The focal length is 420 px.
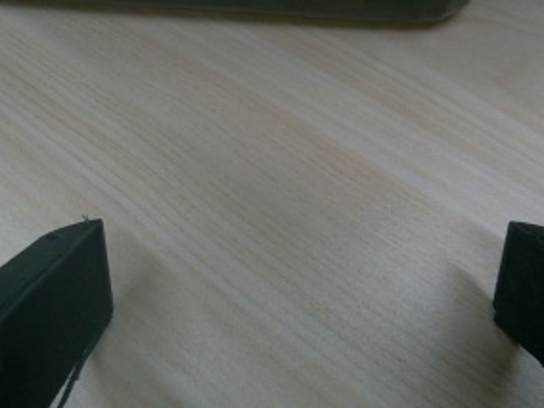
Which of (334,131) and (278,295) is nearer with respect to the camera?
(278,295)

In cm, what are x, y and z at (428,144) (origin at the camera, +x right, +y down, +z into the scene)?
(4.5, -1.7, 12.1)

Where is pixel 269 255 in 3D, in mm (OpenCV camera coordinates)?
(-1, 13, 105)

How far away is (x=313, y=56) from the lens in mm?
137

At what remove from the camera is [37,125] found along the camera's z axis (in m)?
0.123

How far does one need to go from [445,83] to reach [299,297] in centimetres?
8.4

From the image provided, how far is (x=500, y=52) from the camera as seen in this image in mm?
139

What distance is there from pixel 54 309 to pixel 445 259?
0.088 m

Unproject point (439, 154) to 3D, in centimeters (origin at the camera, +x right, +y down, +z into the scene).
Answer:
(4.8, -1.4, 12.0)

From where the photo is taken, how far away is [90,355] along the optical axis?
0.093 m

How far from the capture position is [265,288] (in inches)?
3.97

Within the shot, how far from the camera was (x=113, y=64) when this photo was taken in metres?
0.134

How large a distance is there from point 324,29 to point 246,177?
0.210 ft

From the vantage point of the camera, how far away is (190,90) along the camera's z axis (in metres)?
0.129

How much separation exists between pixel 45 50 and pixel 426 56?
12.6 centimetres

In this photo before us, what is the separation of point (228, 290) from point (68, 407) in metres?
0.042

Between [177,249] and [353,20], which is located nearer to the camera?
[177,249]

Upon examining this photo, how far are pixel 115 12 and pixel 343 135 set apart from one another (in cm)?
9.3

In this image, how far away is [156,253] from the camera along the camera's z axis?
104 millimetres

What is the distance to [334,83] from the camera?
13.2 cm

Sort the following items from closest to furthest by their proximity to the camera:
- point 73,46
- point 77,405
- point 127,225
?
point 77,405
point 127,225
point 73,46

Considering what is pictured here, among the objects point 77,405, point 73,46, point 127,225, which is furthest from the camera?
point 73,46

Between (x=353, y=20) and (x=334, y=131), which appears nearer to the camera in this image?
(x=334, y=131)
